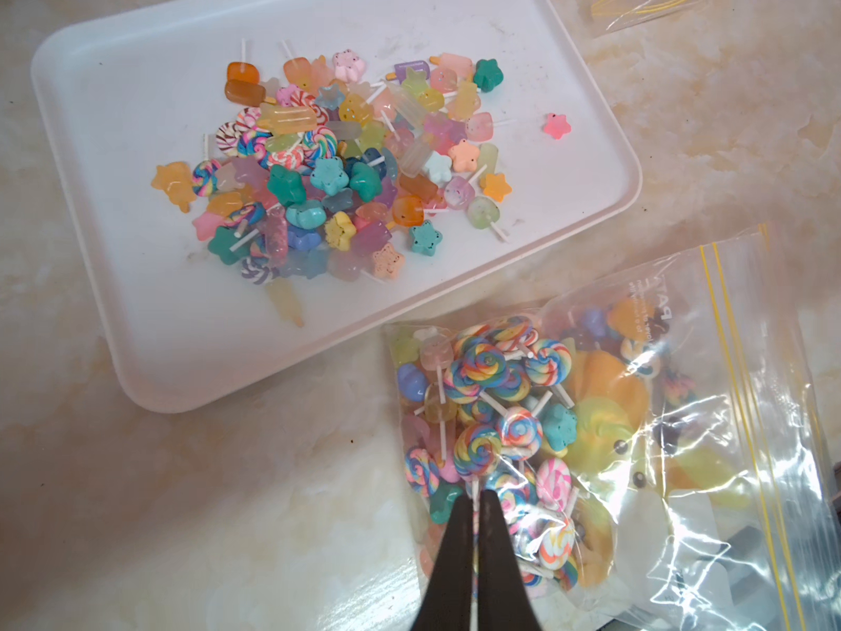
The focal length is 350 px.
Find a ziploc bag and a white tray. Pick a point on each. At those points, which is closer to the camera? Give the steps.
Ziploc bag: pixel (666, 399), depth ≈ 20.3 cm
White tray: pixel (130, 73), depth ≈ 25.3 cm
Compare the depths: 20.3 < 25.3
Closer to the camera: ziploc bag
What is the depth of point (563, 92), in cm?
29.7
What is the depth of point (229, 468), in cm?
21.4
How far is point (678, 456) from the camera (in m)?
0.194
